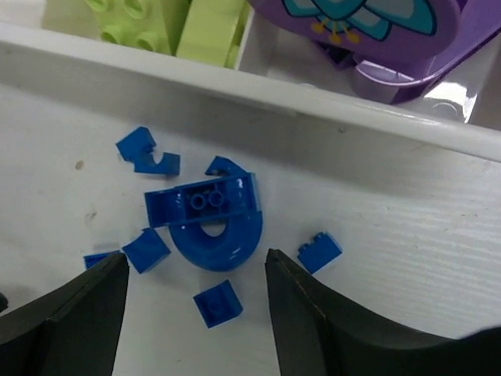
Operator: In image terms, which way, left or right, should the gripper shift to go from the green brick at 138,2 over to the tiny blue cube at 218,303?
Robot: Right
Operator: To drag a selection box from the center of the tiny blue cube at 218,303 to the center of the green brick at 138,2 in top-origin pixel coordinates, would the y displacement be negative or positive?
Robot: Negative
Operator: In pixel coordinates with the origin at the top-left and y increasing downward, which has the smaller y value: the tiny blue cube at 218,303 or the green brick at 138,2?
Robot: The green brick
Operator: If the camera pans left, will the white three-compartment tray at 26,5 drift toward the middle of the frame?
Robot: Yes
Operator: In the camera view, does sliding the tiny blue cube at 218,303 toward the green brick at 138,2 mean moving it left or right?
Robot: Left
